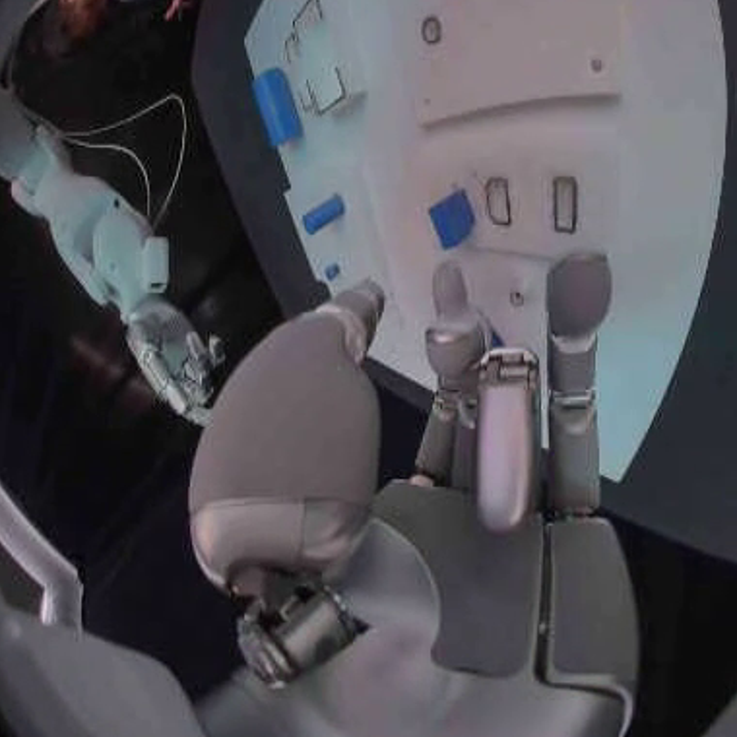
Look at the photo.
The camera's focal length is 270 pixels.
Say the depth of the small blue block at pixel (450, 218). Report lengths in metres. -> It's about 0.126 metres away.
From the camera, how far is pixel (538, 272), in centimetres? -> It's about 12.5 centimetres away.
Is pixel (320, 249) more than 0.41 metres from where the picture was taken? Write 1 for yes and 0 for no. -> 0
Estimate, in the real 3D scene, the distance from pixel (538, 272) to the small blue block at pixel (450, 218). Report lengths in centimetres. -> That's roughly 5.7 centimetres.
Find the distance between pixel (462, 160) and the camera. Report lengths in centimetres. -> It's about 12.6 centimetres away.
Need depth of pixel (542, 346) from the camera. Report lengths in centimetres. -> 14.9 centimetres, roughly.
